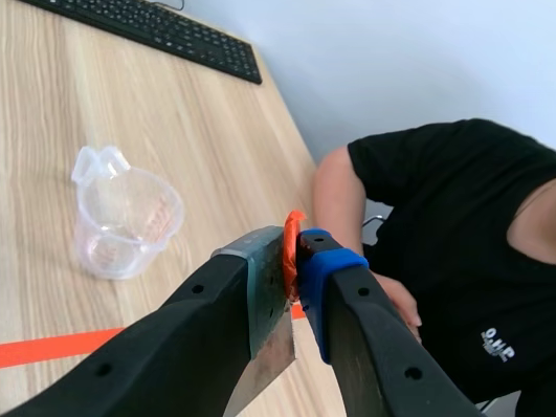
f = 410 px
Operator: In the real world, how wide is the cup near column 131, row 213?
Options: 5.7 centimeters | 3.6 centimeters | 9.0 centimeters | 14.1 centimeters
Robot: 9.0 centimeters
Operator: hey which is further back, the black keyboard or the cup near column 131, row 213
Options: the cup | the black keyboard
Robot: the black keyboard
